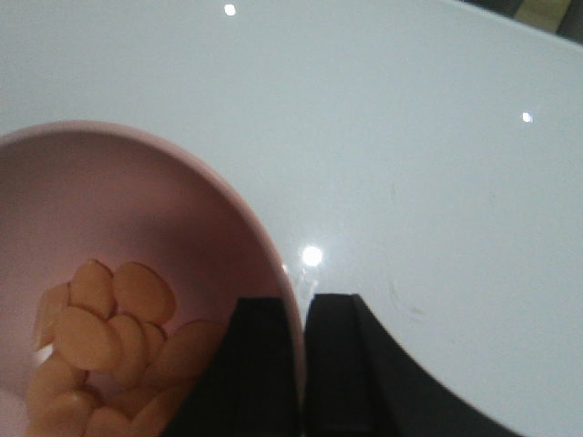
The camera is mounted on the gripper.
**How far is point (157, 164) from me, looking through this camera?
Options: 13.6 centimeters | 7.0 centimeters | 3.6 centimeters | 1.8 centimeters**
13.6 centimeters

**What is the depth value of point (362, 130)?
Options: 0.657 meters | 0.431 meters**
0.431 meters

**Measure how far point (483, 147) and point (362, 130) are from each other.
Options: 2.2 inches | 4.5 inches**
4.5 inches

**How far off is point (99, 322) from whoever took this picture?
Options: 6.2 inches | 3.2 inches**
6.2 inches

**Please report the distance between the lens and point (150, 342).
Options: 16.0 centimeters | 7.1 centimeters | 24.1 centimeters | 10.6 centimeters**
16.0 centimeters

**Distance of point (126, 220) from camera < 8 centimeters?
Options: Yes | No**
No

